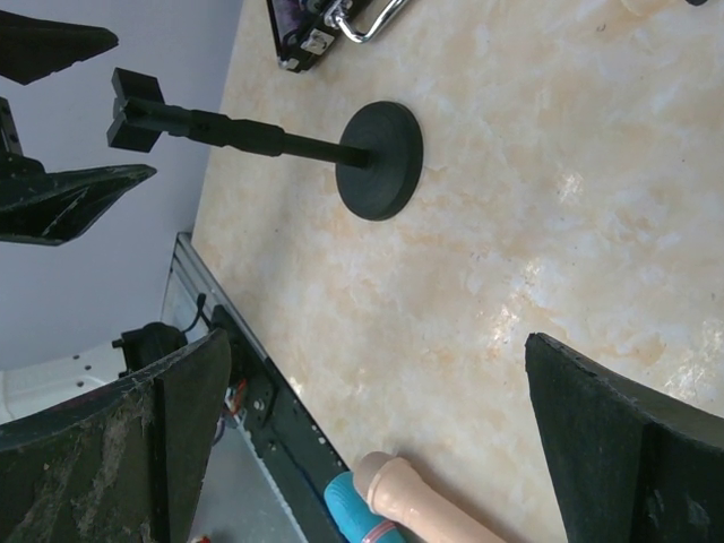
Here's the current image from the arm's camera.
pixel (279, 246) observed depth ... 61 centimetres
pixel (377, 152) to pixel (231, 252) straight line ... 35 centimetres
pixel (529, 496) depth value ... 34 centimetres
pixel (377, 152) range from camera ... 44 centimetres
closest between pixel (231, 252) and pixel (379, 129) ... pixel (379, 129)
